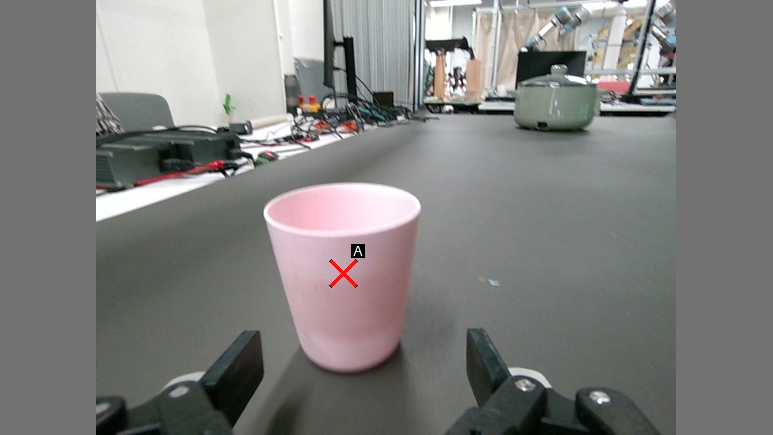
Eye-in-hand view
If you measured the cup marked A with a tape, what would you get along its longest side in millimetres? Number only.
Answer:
101
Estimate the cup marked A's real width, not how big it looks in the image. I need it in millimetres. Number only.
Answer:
65
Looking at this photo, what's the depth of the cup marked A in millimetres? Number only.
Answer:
147
